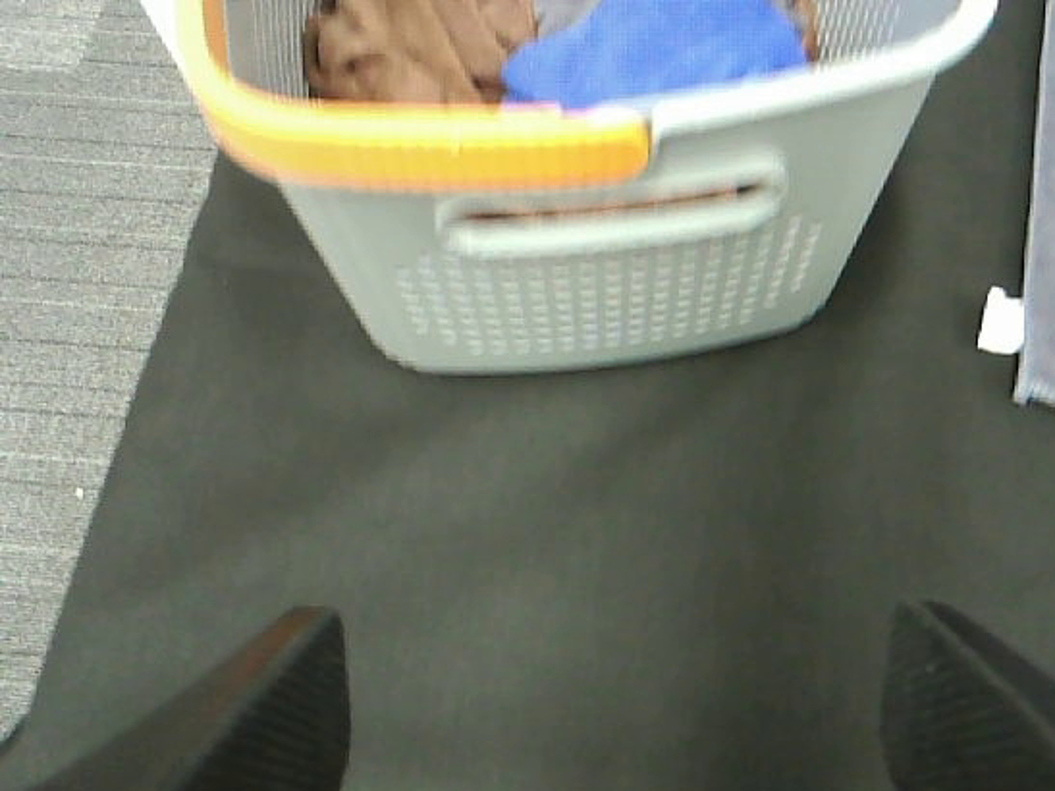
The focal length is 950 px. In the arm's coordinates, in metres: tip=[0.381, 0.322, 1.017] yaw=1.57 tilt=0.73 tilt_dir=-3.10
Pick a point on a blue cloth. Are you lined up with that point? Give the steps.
Blue cloth: at (637, 47)
Spot straight below the gripper: (623, 754)
Error right in the image ≈ 0.006 m
Error up in the image ≈ 0.323 m
Image right, in the arm's axes = (cos(yaw), sin(yaw)) = (cos(1.57), sin(1.57)) = (0.001, 1.000)
Image up, in the arm's axes = (-sin(yaw), cos(yaw)) = (-1.000, 0.001)
Move = error right × image right + error up × image up = 0.006 × (0.001, 1.000) + 0.323 × (-1.000, 0.001) = (-0.323, 0.006) m
Target = tip + move = (0.381, 0.322) + (-0.323, 0.006) = (0.058, 0.328) m
Length of the move = √((-0.323)² + 0.006²) = 0.323 m
Lined up (within 0.02 m)? 0.323 ≥ 0.02, so no
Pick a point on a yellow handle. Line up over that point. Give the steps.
Yellow handle: at (375, 145)
Spot straight below the gripper: (623, 754)
Error right in the image ≈ -0.073 m
Error up in the image ≈ 0.163 m
Image right, in the arm's axes = (cos(yaw), sin(yaw)) = (cos(1.57), sin(1.57)) = (0.001, 1.000)
Image up, in the arm's axes = (-sin(yaw), cos(yaw)) = (-1.000, 0.001)
Move = error right × image right + error up × image up = -0.073 × (0.001, 1.000) + 0.163 × (-1.000, 0.001) = (-0.163, -0.073) m
Target = tip + move = (0.381, 0.322) + (-0.163, -0.073) = (0.218, 0.249) m
Length of the move = √((-0.163)² + (-0.073)²) = 0.179 m
Lined up already (within 0.02 m)? 0.179 ≥ 0.02, so no
